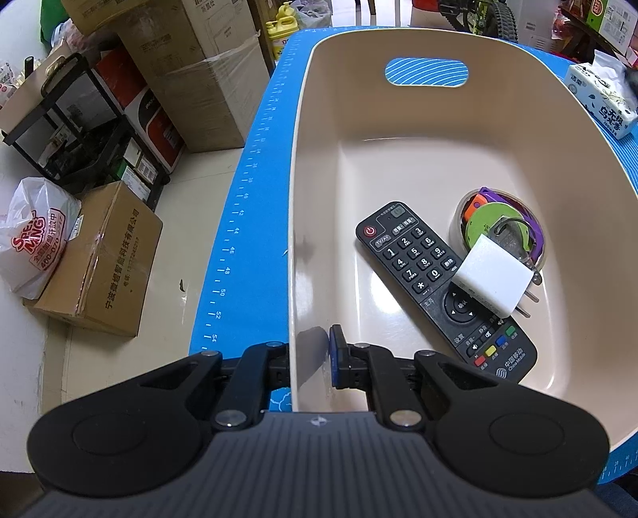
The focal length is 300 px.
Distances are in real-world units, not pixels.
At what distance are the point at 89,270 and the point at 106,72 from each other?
0.570 metres

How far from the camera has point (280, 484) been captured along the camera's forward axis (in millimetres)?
40

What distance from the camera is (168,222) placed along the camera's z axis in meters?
0.877

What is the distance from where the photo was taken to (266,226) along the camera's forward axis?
10.17 inches

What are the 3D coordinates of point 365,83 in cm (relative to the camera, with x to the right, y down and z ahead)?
(3.9, -15.6, 22.5)

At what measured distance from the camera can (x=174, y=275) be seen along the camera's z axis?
2.585ft

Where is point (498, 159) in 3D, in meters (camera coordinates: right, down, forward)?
(0.182, -0.103, 0.252)

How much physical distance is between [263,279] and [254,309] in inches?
1.02

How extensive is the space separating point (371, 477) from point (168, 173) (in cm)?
112.4

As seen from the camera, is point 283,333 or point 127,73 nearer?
point 283,333

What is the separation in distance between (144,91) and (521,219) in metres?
1.036

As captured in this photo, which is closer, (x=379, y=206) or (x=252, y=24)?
(x=379, y=206)

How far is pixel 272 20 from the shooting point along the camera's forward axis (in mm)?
1069

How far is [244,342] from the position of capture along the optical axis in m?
0.218

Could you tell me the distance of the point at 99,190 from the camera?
26.89 inches

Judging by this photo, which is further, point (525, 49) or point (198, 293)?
point (198, 293)

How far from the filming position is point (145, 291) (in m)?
0.771
